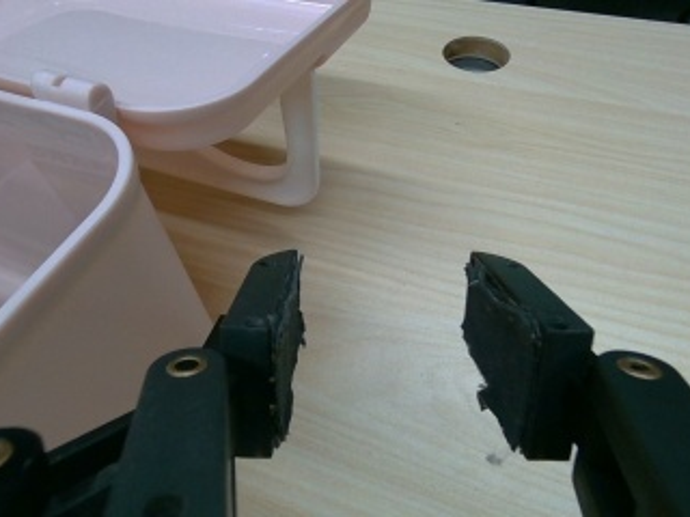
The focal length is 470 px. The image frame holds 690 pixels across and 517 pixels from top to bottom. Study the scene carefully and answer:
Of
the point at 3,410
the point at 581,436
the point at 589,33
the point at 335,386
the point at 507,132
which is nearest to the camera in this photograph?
the point at 581,436

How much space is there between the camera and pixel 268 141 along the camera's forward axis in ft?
0.99

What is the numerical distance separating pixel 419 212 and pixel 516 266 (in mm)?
171

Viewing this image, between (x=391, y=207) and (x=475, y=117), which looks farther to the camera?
(x=475, y=117)

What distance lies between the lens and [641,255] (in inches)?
9.41

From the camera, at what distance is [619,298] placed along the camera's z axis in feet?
0.74

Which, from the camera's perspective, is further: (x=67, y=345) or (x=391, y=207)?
(x=391, y=207)

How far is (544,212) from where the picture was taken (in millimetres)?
258

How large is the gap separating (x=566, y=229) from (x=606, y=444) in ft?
0.69

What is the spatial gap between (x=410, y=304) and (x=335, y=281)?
3.9cm

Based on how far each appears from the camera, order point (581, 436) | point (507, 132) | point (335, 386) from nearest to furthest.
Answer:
point (581, 436), point (335, 386), point (507, 132)

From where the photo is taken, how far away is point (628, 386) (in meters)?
0.06

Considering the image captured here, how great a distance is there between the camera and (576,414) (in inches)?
2.88

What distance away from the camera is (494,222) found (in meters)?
0.26

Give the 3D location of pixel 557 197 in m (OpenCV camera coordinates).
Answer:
(0.120, -0.035, 0.265)

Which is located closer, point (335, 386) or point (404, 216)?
point (335, 386)

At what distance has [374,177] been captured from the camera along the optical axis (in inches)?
10.98

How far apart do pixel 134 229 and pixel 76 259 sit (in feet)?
0.06

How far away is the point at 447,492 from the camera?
177mm

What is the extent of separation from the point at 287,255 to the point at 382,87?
26.4 centimetres

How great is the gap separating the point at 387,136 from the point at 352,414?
0.18 meters

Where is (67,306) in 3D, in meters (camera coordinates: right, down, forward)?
(-0.060, 0.011, 0.101)

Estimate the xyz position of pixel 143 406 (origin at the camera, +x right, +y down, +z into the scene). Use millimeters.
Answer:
(-26, 19, 61)
